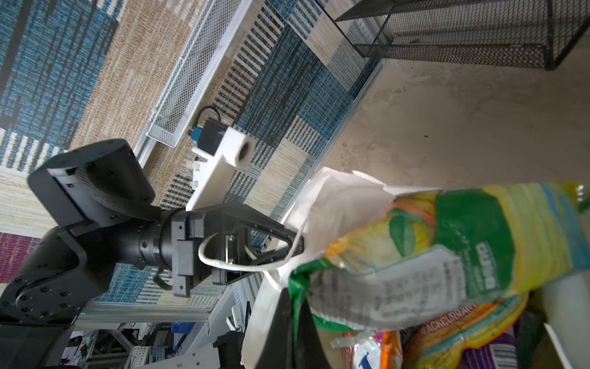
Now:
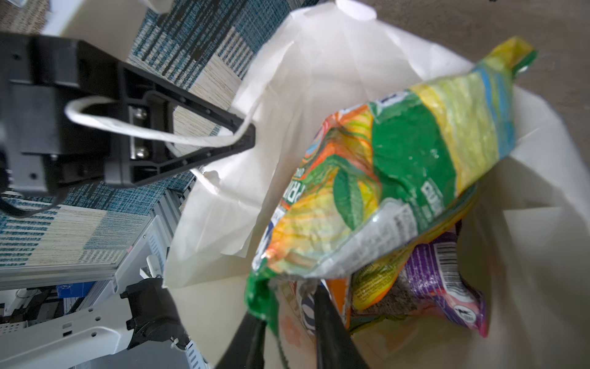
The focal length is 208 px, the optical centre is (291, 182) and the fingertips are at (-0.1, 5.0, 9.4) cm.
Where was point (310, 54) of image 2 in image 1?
[343, 179]
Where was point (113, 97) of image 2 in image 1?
[218, 231]
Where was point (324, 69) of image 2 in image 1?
[355, 186]
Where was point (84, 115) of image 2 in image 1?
[206, 259]
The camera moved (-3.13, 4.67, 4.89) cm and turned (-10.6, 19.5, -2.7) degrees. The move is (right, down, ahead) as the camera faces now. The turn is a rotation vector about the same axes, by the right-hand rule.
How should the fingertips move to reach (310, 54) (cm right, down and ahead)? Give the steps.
In image 1: (343, 179)
Lens distortion: small, but non-square pixels can throw off triangulation
Depth by eye ~ 14.7 cm
Right of the camera ~ 1.3 cm
Down from the camera ~ -8.4 cm
From the fingertips = (right, down, depth) - fingertips = (1.3, -8.4, 14.7) - (-0.1, 5.0, 9.4) = (1.4, -13.4, 5.3) cm
Would the fingertips close on that exact spot? no
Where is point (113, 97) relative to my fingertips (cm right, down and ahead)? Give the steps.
In image 1: (218, 231)
Lens distortion: small, but non-square pixels can throw off triangulation
Depth by eye ~ 11.1 cm
Right of the camera ~ -9.5 cm
Down from the camera ~ -4.3 cm
From the fingertips = (right, down, depth) - fingertips = (-9.5, -4.3, 11.1) - (-0.1, 5.0, 9.4) = (-9.4, -9.3, 1.7) cm
Would the fingertips close on that exact spot? no
